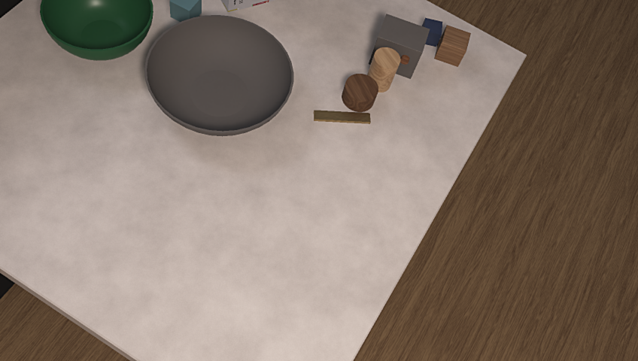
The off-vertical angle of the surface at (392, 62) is 89°.
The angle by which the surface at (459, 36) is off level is 0°.
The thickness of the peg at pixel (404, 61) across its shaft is 13 millimetres.
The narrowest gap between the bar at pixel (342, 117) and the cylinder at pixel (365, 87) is 4 millimetres.
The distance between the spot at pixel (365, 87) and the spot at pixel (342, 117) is 54 millimetres.
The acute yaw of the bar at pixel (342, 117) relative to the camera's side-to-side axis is 3°.
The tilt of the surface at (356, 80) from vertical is 90°.
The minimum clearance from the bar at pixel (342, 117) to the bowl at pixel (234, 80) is 52 millimetres.
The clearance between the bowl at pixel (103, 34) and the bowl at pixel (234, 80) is 18 millimetres.
